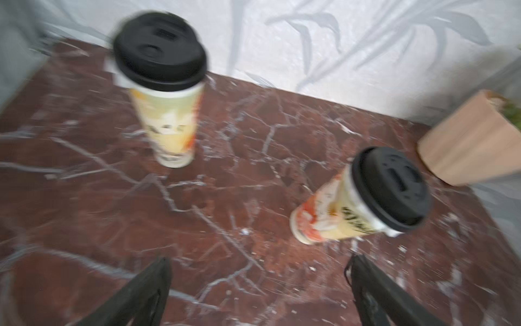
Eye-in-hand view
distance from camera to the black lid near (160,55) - 16.8 cm
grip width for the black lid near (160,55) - 8.0 cm
